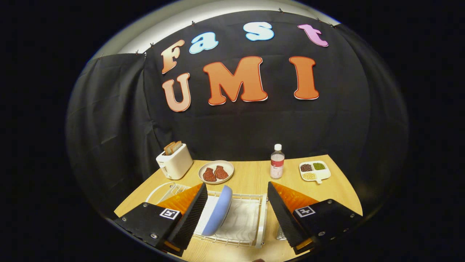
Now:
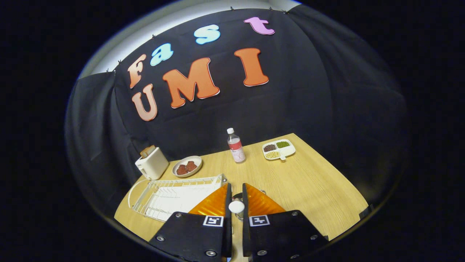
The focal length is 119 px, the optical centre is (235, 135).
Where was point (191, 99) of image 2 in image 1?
[233, 99]
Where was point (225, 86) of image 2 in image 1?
[273, 93]
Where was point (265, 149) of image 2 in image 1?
[302, 168]
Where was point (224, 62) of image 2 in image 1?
[276, 67]
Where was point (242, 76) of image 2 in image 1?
[294, 86]
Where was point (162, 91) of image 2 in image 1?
[200, 83]
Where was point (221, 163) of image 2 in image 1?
[254, 175]
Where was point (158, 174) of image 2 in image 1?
[180, 173]
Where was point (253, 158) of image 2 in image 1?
[289, 176]
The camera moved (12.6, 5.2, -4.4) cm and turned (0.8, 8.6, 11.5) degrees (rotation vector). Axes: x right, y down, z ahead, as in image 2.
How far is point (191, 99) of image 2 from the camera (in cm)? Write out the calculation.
Same point in image 1: (233, 99)
Lens distortion: too large to triangulate
Estimated depth ≈ 67.3 cm
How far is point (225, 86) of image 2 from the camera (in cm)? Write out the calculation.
Same point in image 1: (273, 93)
Lens distortion: too large to triangulate
Estimated depth ≈ 64.0 cm
